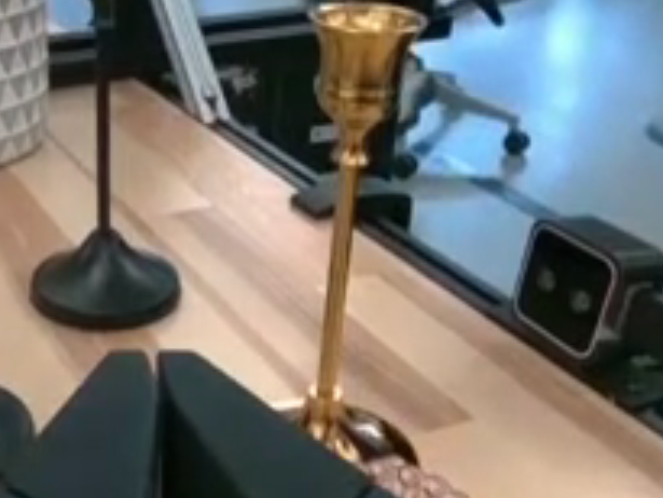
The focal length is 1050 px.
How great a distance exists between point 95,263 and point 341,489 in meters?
0.405

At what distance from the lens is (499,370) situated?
1.494 ft

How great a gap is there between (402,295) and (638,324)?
0.349 ft

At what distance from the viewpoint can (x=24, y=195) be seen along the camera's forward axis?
22.50 inches

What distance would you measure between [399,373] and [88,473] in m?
0.374

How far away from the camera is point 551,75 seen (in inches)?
146.74

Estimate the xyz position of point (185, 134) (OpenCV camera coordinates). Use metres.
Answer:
(-0.096, -0.075, 0.682)

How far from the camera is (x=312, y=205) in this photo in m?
0.579

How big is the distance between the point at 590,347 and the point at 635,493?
0.071 m

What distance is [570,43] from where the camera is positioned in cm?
406.4

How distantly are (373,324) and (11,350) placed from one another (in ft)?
0.520

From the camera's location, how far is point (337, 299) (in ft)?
1.169

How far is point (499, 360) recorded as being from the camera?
1.520 ft

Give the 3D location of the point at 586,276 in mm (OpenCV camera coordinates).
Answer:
(94, 10, 444)

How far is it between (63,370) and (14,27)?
0.814 ft

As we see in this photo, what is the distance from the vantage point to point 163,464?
0.292 feet

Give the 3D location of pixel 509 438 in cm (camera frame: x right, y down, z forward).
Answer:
(6.1, 6.9, 41.4)

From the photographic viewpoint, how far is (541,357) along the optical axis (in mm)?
466
